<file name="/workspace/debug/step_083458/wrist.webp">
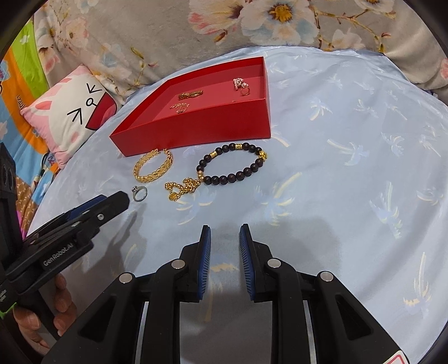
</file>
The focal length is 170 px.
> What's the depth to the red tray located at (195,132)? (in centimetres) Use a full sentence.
The range from the camera to the red tray located at (195,132) is 19.8 cm.
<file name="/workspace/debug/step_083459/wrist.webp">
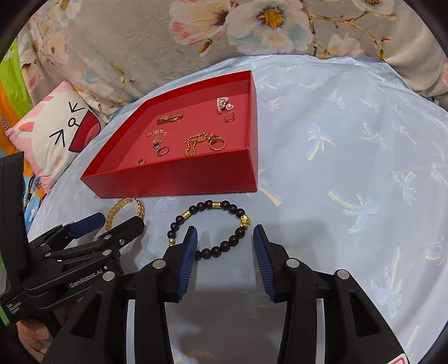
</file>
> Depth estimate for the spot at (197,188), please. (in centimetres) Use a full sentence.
The depth of the spot at (197,188) is 16.2 cm.
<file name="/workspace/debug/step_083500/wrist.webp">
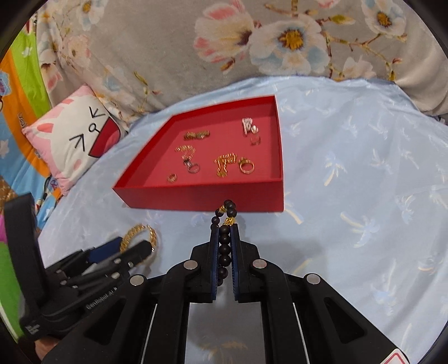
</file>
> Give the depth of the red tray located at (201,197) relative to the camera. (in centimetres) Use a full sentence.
The distance from the camera to the red tray located at (201,197) comes out to 18.9 cm.
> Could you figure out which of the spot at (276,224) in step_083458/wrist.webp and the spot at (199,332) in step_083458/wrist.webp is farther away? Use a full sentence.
Of the spot at (276,224) in step_083458/wrist.webp and the spot at (199,332) in step_083458/wrist.webp, the one with the larger depth is the spot at (276,224) in step_083458/wrist.webp.
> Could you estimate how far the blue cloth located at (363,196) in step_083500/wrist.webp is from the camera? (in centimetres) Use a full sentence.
From the lens, the blue cloth located at (363,196) in step_083500/wrist.webp is about 15.8 cm away.
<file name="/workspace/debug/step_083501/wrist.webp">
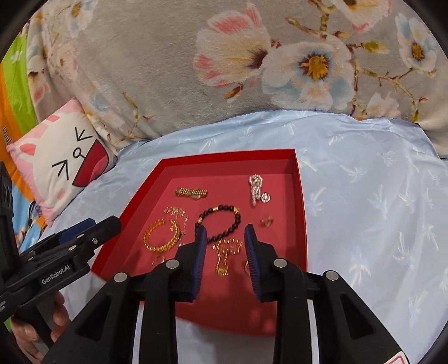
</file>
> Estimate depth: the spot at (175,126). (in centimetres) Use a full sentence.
Seen from the camera, the spot at (175,126) lies at a depth of 46.2 cm.
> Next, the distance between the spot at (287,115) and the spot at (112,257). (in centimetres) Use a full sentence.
From the spot at (287,115) to the spot at (112,257) it is 42.9 cm.
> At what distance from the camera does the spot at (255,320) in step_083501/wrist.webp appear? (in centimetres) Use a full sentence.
The distance from the camera to the spot at (255,320) in step_083501/wrist.webp comes out to 13.4 cm.
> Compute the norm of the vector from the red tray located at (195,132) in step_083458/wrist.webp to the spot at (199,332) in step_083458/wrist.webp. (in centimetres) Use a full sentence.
Taking depth into account, the red tray located at (195,132) in step_083458/wrist.webp and the spot at (199,332) in step_083458/wrist.webp are 20.1 cm apart.
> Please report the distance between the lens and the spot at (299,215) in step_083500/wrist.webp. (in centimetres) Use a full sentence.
The distance between the lens and the spot at (299,215) in step_083500/wrist.webp is 17.3 cm.
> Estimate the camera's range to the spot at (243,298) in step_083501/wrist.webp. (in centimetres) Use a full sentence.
The spot at (243,298) in step_083501/wrist.webp lies at roughly 15.5 cm from the camera.
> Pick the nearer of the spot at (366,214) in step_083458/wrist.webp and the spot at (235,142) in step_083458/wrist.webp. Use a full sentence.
Of the spot at (366,214) in step_083458/wrist.webp and the spot at (235,142) in step_083458/wrist.webp, the lower depth value goes to the spot at (366,214) in step_083458/wrist.webp.
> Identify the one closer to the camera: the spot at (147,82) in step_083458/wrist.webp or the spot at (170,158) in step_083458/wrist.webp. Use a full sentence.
Of the spot at (147,82) in step_083458/wrist.webp and the spot at (170,158) in step_083458/wrist.webp, the lower depth value goes to the spot at (170,158) in step_083458/wrist.webp.
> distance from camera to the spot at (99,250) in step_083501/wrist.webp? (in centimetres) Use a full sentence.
Seen from the camera, the spot at (99,250) in step_083501/wrist.webp lies at a depth of 23.7 cm.
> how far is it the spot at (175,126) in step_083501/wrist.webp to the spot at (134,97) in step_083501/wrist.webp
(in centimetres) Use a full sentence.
A string stretched from the spot at (175,126) in step_083501/wrist.webp to the spot at (134,97) in step_083501/wrist.webp would measure 15.3 cm.
